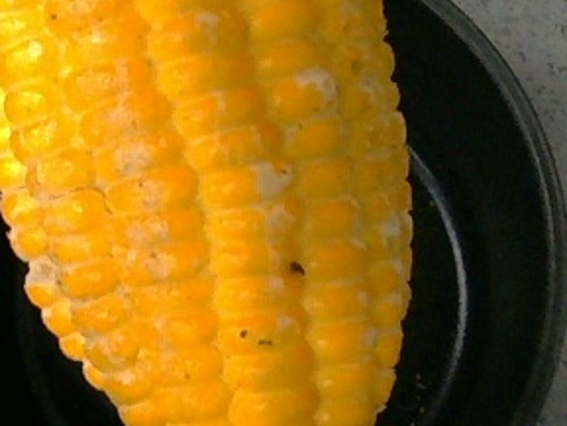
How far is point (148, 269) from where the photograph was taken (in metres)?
0.072

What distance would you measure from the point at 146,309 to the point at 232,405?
0.48 inches

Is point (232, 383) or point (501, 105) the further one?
point (501, 105)

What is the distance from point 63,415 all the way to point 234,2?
212 mm

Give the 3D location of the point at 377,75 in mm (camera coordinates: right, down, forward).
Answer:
(9, -14, 81)

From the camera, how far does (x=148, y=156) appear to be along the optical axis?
70 mm

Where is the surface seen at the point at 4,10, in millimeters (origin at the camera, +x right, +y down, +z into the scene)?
(-26, -19, 71)

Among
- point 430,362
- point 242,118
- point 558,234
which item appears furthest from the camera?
point 430,362

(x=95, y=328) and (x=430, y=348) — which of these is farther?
(x=430, y=348)

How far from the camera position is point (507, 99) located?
177mm

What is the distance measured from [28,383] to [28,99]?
0.203 m

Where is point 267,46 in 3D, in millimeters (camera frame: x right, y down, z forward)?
(-2, -15, 72)

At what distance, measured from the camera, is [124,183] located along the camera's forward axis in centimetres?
7.1

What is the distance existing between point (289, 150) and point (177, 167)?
0.010 metres

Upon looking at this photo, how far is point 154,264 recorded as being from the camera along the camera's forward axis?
7.2 centimetres

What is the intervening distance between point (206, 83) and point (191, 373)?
27mm

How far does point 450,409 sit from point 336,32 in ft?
0.612

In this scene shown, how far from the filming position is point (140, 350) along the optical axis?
74 mm

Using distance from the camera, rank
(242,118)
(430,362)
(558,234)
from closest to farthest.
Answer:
1. (242,118)
2. (558,234)
3. (430,362)

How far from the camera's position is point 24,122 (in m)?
0.073

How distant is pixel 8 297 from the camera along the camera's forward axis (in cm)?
25.6

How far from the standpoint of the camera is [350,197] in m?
0.076

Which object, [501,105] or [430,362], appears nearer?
[501,105]
